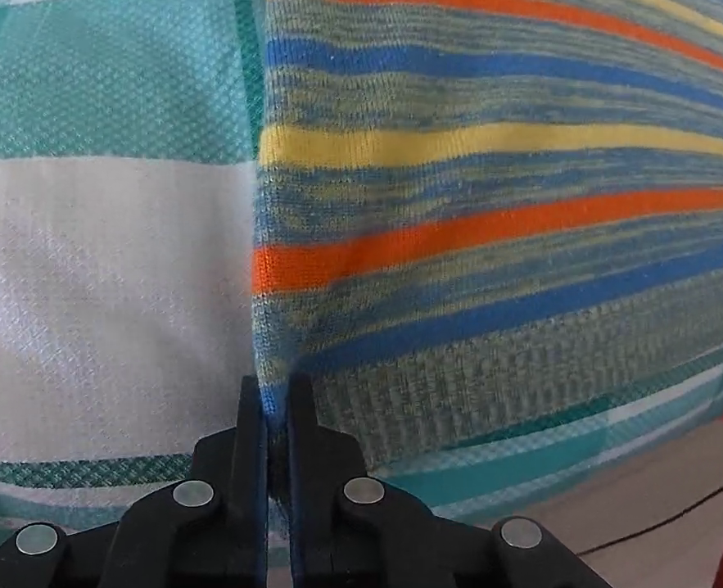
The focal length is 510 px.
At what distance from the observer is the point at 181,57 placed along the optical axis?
123mm

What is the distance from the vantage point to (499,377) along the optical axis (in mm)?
129

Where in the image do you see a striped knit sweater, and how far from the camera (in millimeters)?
(507, 114), 143 millimeters

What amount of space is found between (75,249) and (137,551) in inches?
2.67

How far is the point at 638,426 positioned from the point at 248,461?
13.0 centimetres

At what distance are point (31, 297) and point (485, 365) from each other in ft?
0.359

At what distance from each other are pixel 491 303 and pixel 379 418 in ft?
0.138

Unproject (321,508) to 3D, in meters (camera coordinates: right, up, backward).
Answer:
(-0.005, -0.035, -0.077)

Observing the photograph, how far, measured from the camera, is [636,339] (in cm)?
14.7

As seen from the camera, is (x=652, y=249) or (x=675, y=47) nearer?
(x=652, y=249)

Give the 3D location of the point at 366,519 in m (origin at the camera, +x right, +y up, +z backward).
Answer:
(0.002, -0.035, -0.073)

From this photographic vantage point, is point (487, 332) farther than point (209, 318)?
Yes

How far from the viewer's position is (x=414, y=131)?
0.131m

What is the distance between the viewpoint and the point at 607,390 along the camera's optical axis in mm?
141

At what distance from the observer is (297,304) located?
10.9 cm

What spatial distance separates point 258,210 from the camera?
0.112 metres

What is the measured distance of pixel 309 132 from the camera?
0.119 meters

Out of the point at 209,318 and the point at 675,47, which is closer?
the point at 209,318
